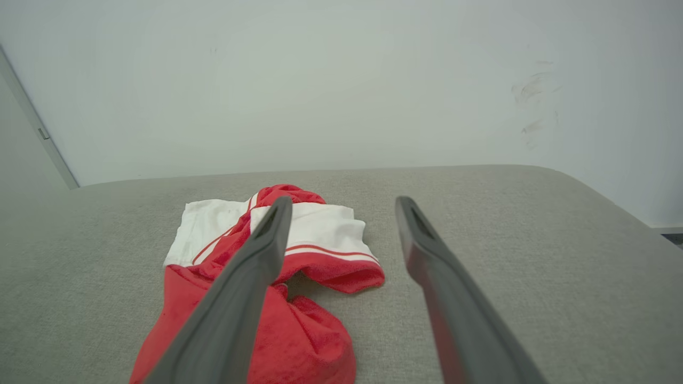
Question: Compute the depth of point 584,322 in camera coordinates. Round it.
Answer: Around 20 centimeters.

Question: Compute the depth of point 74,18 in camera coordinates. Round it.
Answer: Around 61 centimeters.

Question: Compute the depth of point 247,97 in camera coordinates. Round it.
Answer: Around 66 centimeters.

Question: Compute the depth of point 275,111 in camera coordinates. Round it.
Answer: Around 66 centimeters.

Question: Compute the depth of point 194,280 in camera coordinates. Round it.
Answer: Around 22 centimeters.

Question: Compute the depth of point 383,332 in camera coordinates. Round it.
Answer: Around 21 centimeters.

